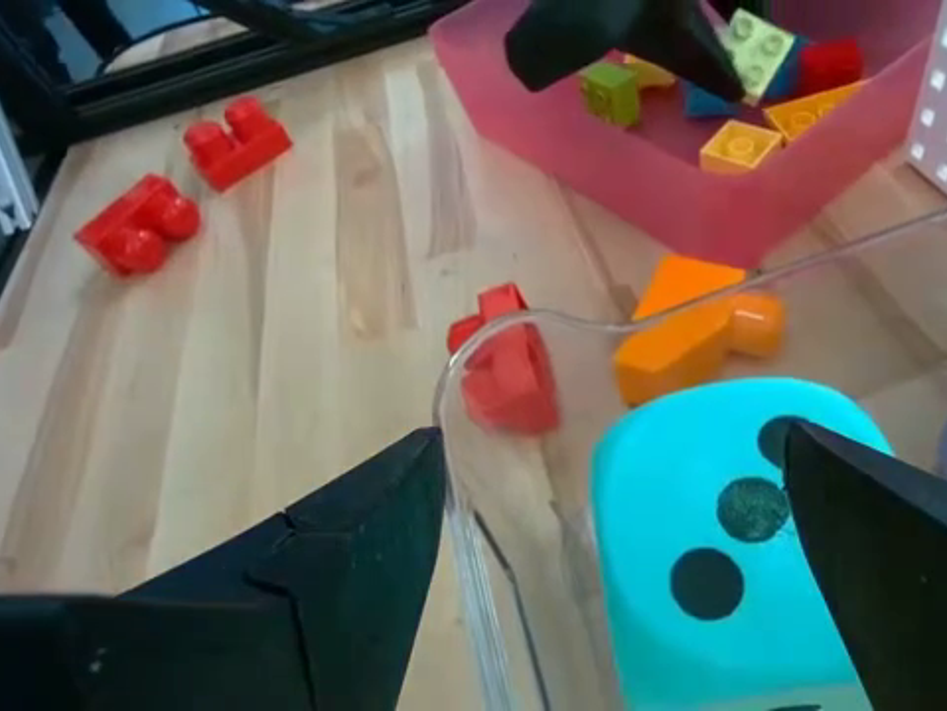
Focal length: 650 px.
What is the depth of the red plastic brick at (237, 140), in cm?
44.3
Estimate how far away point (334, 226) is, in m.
0.403
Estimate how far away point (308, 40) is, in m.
0.536
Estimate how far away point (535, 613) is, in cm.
23.8
